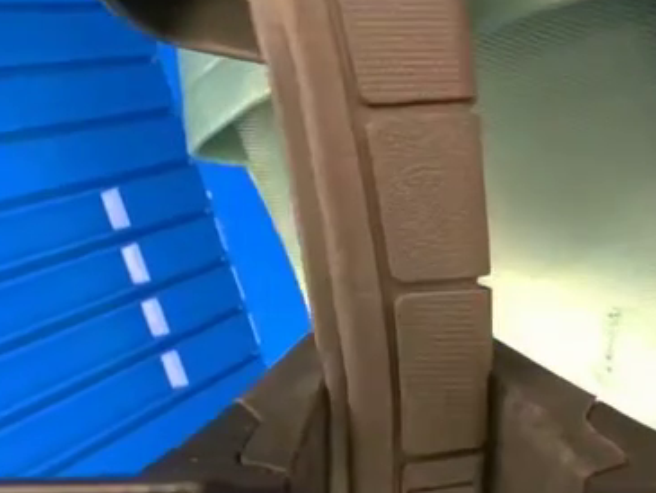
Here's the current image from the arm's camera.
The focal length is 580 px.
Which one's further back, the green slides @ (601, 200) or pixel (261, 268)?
pixel (261, 268)
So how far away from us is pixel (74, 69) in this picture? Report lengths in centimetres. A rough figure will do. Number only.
31
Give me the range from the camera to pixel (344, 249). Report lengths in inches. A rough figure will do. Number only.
3
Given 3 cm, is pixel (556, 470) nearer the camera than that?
No.
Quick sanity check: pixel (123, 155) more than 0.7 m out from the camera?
No.
